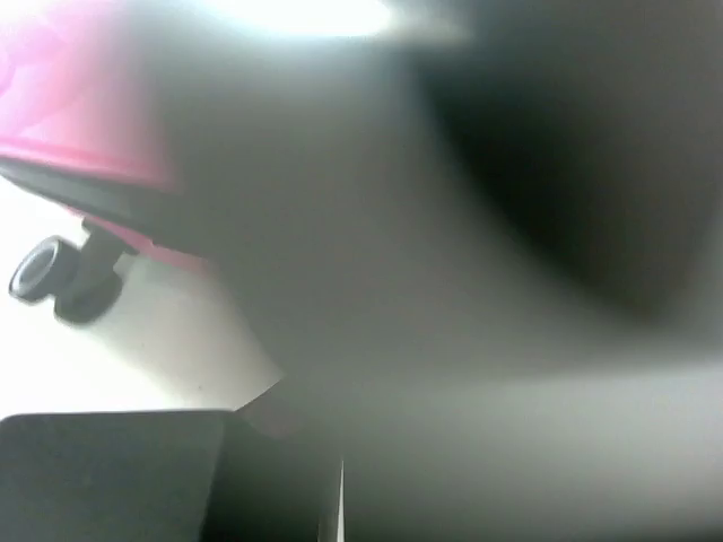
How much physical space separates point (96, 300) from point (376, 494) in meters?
0.380

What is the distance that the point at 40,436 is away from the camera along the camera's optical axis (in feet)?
0.108

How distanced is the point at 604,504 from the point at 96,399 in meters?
0.341

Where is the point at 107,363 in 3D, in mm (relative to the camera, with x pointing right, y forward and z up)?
(-181, 313, -63)

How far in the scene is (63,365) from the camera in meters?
0.325

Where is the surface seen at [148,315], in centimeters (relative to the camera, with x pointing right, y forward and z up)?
(-15.7, 32.5, -3.0)

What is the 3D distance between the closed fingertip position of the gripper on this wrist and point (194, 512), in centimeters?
12.0

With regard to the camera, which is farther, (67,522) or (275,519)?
(275,519)

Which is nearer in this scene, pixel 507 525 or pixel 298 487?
pixel 507 525

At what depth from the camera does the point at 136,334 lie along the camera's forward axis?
319 mm

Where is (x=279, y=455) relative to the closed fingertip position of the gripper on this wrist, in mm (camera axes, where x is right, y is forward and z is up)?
(-3, -105, 1)

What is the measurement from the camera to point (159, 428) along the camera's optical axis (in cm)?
3.3

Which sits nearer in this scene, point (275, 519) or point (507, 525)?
point (507, 525)

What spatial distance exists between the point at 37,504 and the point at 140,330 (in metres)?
0.322

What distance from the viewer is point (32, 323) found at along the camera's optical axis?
0.360m

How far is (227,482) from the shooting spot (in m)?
0.034

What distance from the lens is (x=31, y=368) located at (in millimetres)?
335

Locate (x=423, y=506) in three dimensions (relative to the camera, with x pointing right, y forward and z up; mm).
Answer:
(4, 30, -16)

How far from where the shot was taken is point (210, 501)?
0.100 feet

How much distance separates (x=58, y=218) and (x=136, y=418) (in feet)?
1.554

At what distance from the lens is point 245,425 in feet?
0.128

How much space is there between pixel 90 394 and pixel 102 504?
1.078 feet
